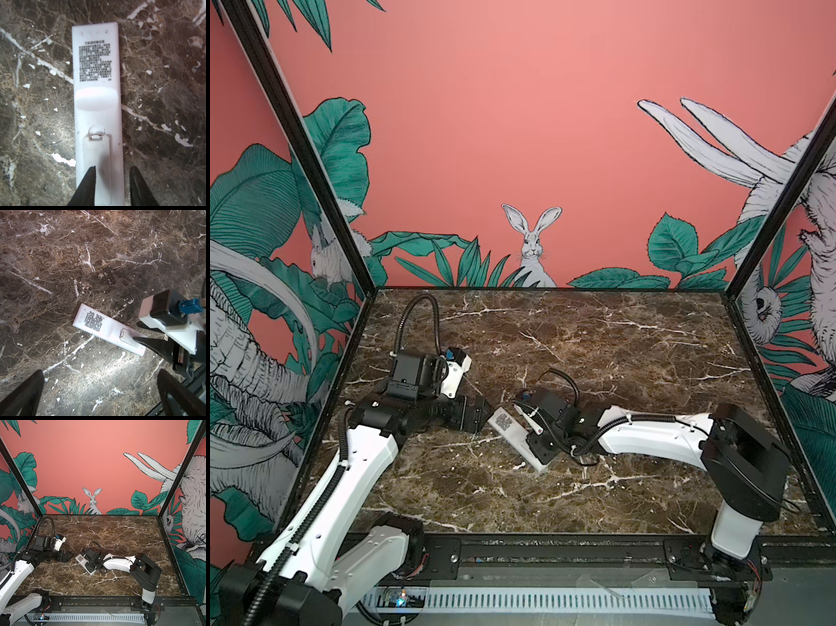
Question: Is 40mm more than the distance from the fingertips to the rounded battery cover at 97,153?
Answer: yes

